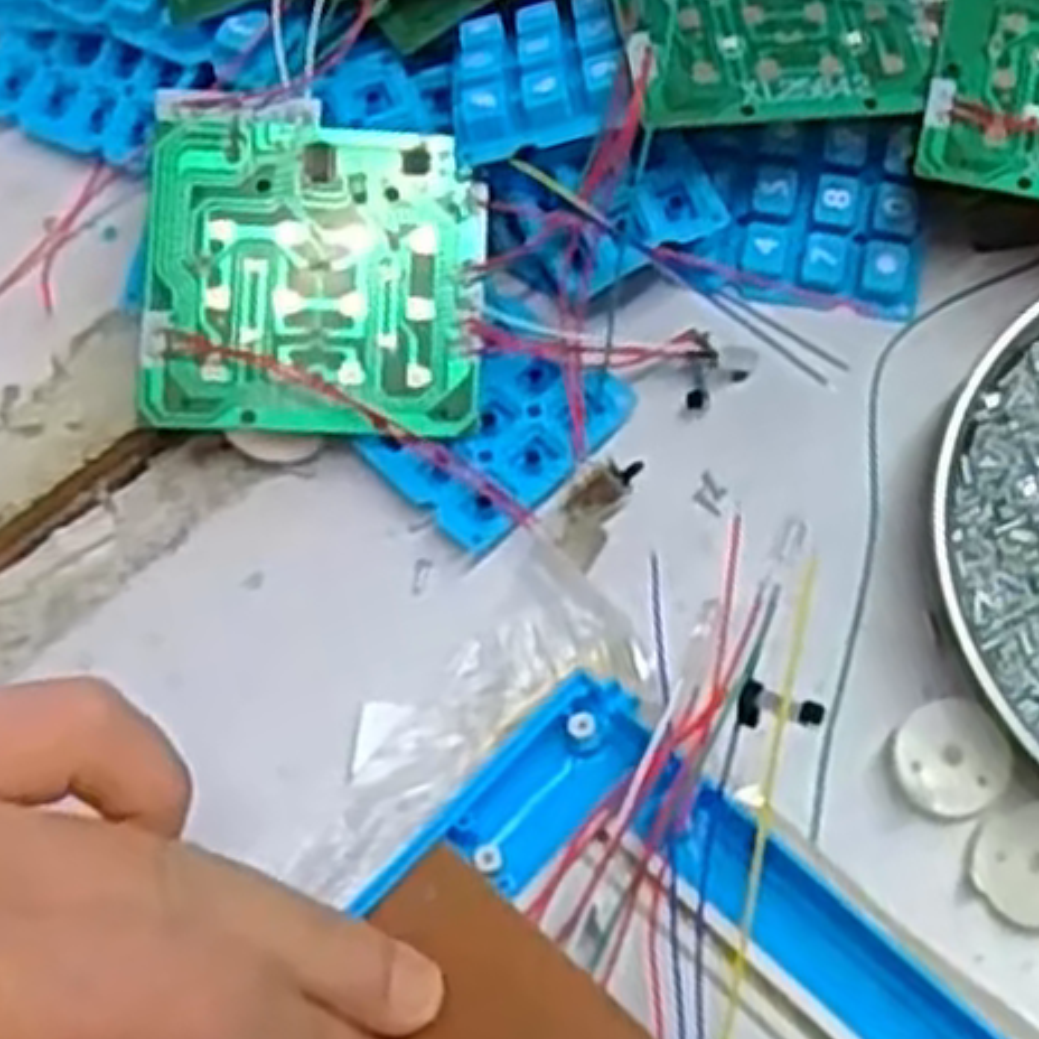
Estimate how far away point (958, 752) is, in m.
0.322
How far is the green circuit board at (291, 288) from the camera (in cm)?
35.8
